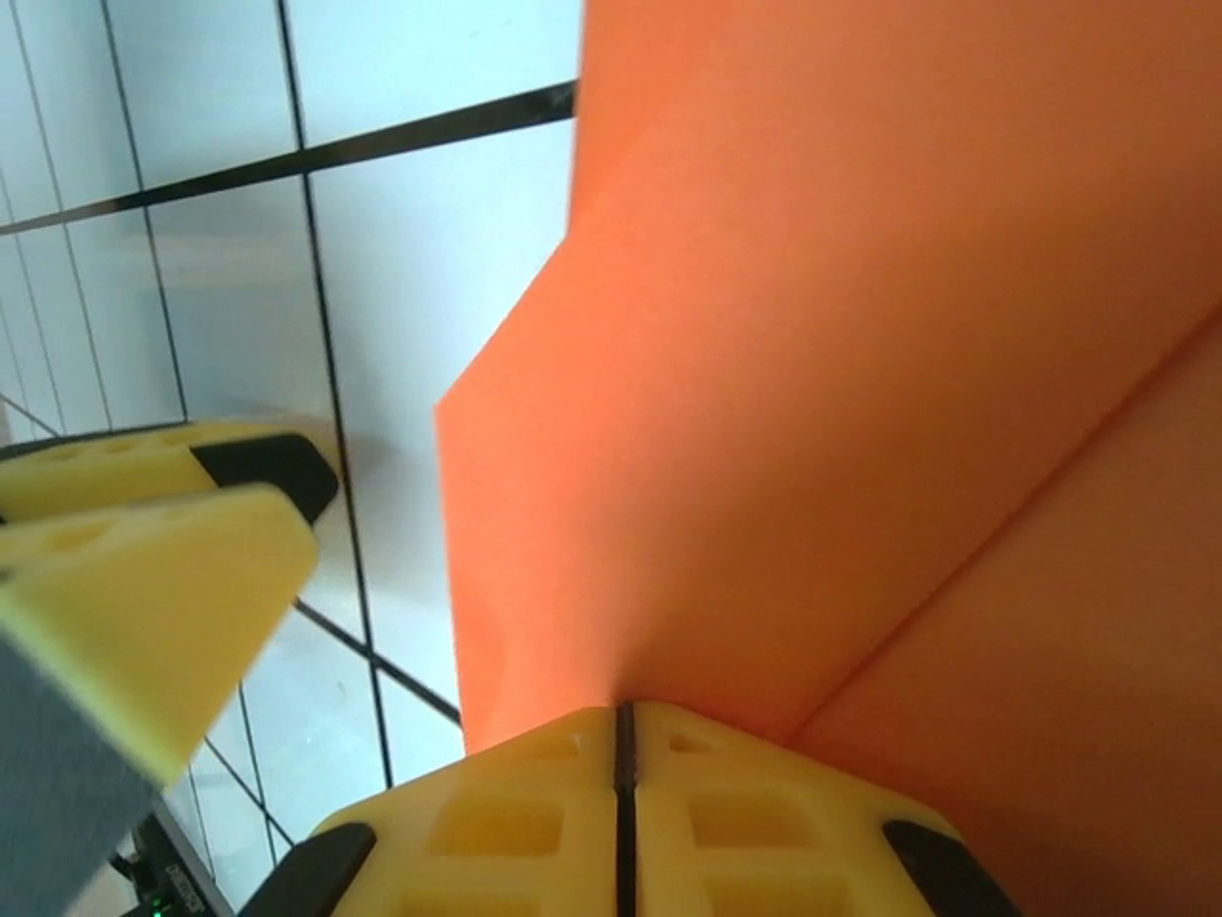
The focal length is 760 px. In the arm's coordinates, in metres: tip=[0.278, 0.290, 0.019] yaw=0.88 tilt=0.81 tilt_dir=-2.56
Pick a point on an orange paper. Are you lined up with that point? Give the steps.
Orange paper: at (821, 363)
Where the gripper would land if lowered straight down: (668, 719)
Gap right in the image: about 0.022 m
Gap up in the image: about 0.048 m
Image right, in the arm's axes = (cos(yaw), sin(yaw)) = (cos(0.88), sin(0.88)) = (0.637, 0.771)
Image up, in the arm's axes = (-sin(yaw), cos(yaw)) = (-0.771, 0.637)
Move = gap right * image right + gap up * image up = 0.022 * (0.637, 0.771) + 0.048 * (-0.771, 0.637) = (-0.023, 0.048) m
Goal = tip + move = (0.278, 0.290) + (-0.023, 0.048) = (0.255, 0.338) m
Distance to move = sqrt((-0.023)^2 + 0.048^2) = 0.053 m
Lined up (within 0.02 m)? 0.053 >= 0.02, so no
